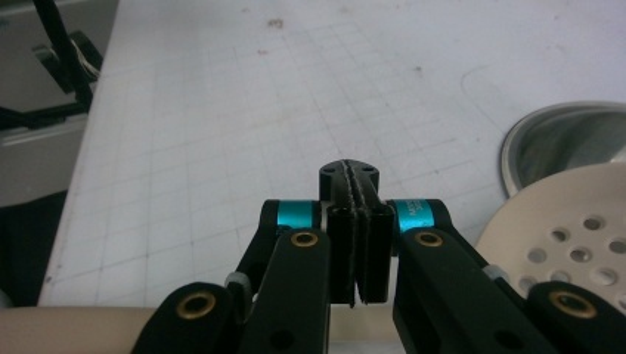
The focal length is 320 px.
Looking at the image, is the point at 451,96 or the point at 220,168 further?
the point at 451,96

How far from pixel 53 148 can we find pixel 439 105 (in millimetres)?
1531

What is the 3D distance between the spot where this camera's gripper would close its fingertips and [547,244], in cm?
9.8

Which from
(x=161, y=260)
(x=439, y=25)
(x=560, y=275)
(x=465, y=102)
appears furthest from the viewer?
(x=439, y=25)

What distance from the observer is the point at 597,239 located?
5.08 inches

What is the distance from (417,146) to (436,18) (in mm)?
178

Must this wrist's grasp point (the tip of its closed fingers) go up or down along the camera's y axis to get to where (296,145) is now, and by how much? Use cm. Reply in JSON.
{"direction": "up", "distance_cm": 2.7}

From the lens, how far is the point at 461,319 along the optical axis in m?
0.05

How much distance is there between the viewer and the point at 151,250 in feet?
0.55

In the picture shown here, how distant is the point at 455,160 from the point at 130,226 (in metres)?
0.19

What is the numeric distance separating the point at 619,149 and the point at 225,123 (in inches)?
9.57

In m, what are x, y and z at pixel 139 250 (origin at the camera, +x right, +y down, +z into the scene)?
(-0.092, 0.039, 0.170)

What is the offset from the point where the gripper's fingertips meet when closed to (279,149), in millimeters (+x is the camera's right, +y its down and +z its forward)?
(-30, -24, 96)

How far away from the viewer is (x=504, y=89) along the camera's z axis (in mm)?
231

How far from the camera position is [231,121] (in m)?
0.23

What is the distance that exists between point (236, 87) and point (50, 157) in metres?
1.37

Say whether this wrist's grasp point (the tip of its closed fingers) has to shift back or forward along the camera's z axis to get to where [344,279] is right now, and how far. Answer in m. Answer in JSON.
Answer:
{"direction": "back", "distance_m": 0.036}

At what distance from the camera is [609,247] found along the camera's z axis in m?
0.13

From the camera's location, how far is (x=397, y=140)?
205 millimetres

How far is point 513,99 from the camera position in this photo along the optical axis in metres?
0.22

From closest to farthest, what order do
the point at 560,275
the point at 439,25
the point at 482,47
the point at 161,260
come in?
the point at 560,275 < the point at 161,260 < the point at 482,47 < the point at 439,25

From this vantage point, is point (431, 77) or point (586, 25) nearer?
point (431, 77)

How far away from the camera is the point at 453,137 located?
0.668ft

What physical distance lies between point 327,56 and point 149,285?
218 mm

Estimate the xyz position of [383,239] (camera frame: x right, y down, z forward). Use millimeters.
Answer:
(16, 15, 75)

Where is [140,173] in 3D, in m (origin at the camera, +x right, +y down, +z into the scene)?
(-0.110, -0.002, 0.205)

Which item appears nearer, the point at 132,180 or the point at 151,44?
the point at 132,180
